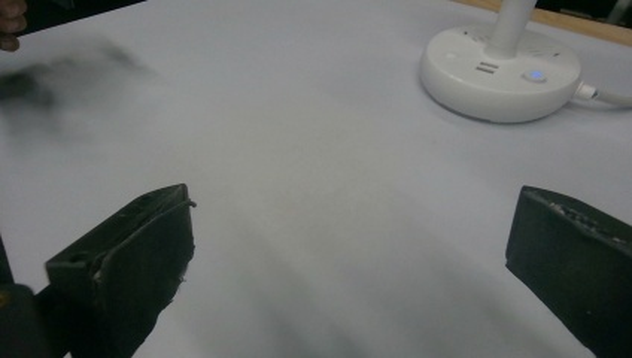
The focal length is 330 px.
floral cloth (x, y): No floral cloth visible
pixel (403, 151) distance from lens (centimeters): 23.3
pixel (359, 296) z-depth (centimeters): 16.5
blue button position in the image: (534, 75)
